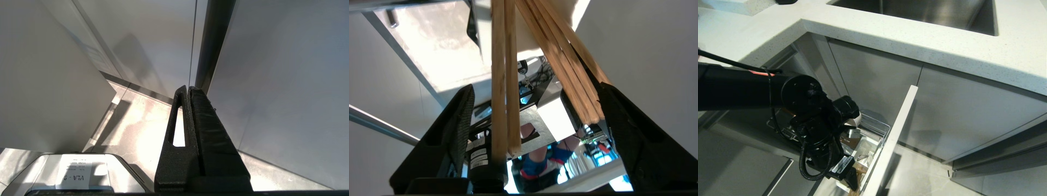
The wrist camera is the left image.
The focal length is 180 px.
Input: Guess how far the point at x=326, y=84 is from the lens. (Unit: mm)
Output: 223
Input: Tell me how far into the scene the point at x=84, y=14 sits, measured from the camera. (Unit: mm)
Output: 457
Input: how far away is the floor seen at x=136, y=128 from the camera in this shot
(Unit: mm)
Output: 826
Input: What's farther from the viewpoint: the point at x=114, y=72 or the point at x=249, y=97?
Output: point at x=114, y=72
Input: Depth reading at the point at x=26, y=45 in mm?
Output: 362
